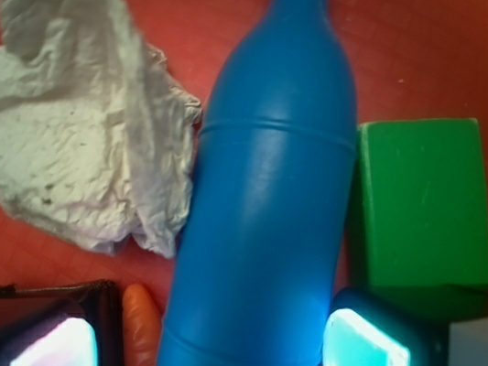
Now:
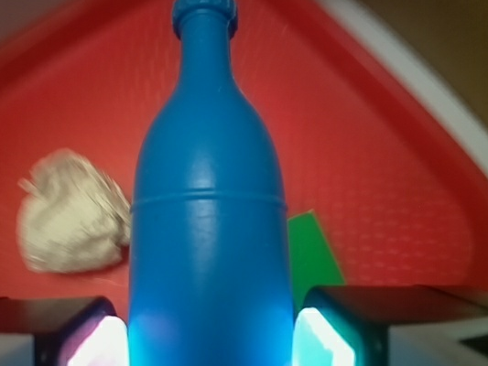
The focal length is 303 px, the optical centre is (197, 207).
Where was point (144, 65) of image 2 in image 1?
out of view
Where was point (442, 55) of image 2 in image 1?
out of view
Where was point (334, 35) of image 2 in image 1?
out of view
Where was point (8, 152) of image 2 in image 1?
out of view
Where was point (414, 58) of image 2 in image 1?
out of view
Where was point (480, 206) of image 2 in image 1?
out of view
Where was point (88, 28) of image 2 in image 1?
out of view
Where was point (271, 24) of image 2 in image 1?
out of view
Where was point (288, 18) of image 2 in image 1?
out of view
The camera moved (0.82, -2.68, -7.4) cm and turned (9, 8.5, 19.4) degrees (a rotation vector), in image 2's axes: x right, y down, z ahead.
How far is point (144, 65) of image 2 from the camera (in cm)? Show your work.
Match in image 1: out of view, so can't triangulate
Depth ≈ 19.7 cm
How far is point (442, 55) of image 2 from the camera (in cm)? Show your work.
Match in image 1: out of view, so can't triangulate
Depth ≈ 18.9 cm
